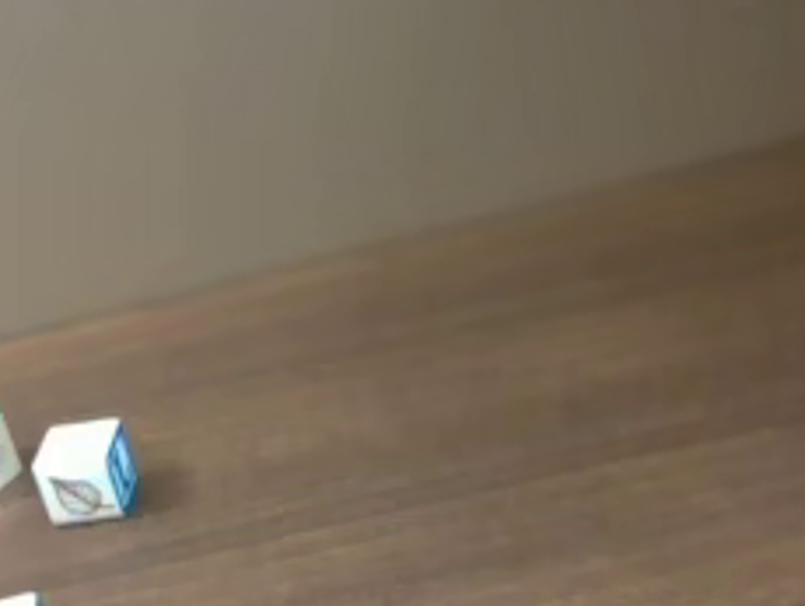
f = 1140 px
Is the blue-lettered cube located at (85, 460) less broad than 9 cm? Yes.
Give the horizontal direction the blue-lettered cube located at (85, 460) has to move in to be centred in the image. Right.
